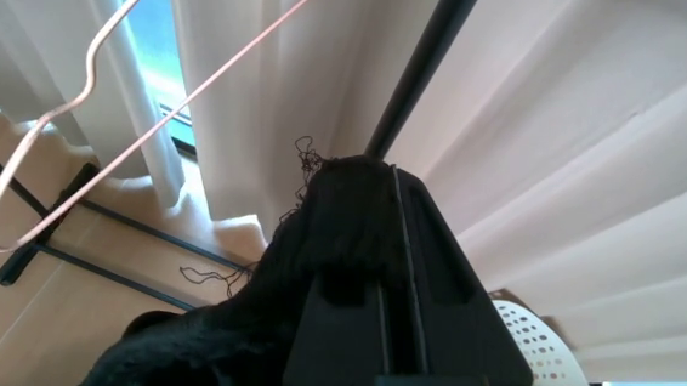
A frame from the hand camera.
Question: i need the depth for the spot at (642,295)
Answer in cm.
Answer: about 78 cm

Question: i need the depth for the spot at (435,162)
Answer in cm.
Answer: about 68 cm

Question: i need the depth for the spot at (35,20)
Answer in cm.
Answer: about 72 cm

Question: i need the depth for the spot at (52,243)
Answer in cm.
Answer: about 112 cm

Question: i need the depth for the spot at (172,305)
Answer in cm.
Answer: about 112 cm

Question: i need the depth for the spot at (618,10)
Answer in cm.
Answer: about 36 cm

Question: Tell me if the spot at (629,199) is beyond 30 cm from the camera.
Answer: yes

